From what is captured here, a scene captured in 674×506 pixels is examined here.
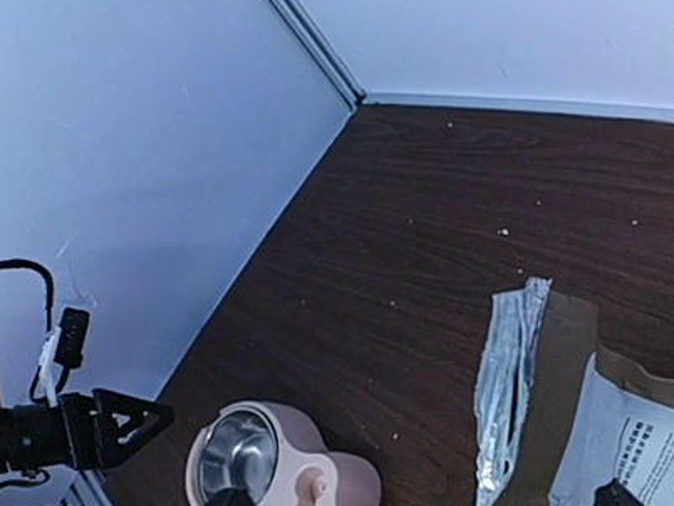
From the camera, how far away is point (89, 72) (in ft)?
2.192

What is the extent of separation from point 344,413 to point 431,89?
1.587 ft

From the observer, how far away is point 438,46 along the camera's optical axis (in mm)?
710

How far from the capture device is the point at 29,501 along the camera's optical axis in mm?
719

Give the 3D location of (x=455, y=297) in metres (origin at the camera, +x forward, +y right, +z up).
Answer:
(0.568, 0.119, -0.046)

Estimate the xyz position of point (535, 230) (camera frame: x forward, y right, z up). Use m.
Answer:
(0.556, 0.202, 0.022)

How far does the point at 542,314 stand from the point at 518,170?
48.4 centimetres

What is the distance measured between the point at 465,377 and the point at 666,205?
25.4cm

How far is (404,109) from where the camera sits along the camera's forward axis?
2.662ft

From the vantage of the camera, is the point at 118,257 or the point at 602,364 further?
the point at 118,257

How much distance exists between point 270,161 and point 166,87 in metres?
0.206

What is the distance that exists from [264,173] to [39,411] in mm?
526

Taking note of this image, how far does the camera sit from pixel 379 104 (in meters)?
0.855

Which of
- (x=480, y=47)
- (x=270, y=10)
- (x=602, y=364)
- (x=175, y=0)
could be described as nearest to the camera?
(x=602, y=364)

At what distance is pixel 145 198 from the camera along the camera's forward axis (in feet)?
2.479

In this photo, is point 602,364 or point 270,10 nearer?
point 602,364

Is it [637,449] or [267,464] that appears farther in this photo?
[267,464]

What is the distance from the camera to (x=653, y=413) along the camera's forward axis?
0.202m

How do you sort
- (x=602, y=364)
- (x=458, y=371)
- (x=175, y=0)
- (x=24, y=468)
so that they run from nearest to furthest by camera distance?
(x=602, y=364), (x=24, y=468), (x=458, y=371), (x=175, y=0)

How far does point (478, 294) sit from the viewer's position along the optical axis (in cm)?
55.2

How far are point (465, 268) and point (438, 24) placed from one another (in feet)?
1.046

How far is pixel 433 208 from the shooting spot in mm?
659

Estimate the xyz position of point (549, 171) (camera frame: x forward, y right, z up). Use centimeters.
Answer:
(58.7, 23.1, 8.8)
